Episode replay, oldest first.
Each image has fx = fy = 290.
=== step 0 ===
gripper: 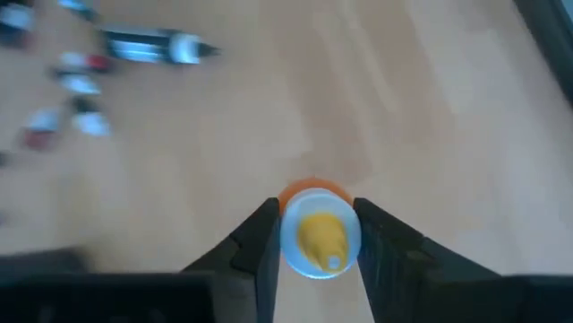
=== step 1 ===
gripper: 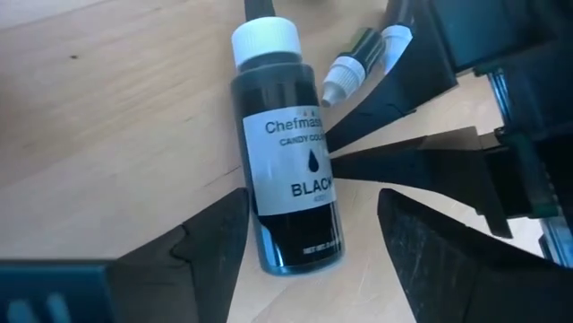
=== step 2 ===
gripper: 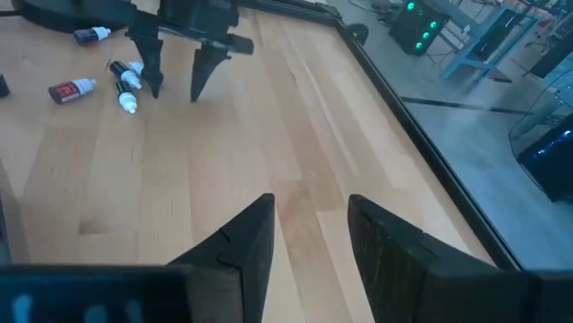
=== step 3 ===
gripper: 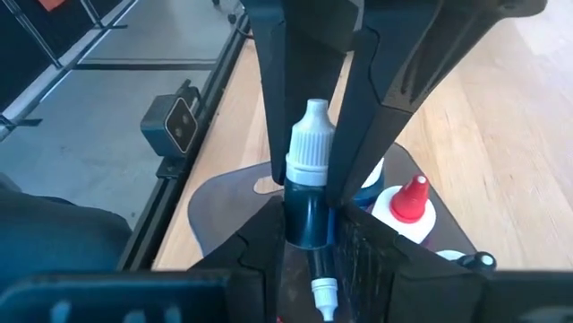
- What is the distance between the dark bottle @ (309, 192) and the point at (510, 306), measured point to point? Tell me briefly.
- Roughly 2.4 inches in a straight line.
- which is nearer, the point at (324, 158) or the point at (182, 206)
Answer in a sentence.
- The closer one is the point at (324, 158).
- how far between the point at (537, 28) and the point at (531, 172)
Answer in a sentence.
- I get 9.0 inches.
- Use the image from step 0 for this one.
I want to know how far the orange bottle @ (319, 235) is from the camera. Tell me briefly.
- 3.3 inches from the camera.
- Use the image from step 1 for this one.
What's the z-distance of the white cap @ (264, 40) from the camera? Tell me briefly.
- About 4.0 inches from the camera.
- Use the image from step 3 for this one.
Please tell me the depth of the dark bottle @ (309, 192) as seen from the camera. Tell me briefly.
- Roughly 3.7 inches.
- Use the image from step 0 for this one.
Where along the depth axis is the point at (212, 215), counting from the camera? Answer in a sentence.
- The depth is 11.4 inches.
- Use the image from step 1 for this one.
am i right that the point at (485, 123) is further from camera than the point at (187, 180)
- Yes
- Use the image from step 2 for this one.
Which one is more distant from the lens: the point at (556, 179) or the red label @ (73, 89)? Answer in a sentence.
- The farther one is the point at (556, 179).
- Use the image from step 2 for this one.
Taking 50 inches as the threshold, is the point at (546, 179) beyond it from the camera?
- Yes
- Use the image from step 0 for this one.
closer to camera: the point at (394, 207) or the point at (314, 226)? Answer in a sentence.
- It looks like the point at (314, 226) is nearer.
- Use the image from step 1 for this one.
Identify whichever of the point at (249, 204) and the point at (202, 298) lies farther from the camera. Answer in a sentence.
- I think the point at (249, 204).
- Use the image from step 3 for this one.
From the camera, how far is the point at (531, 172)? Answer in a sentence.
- I'd estimate 9.5 inches.
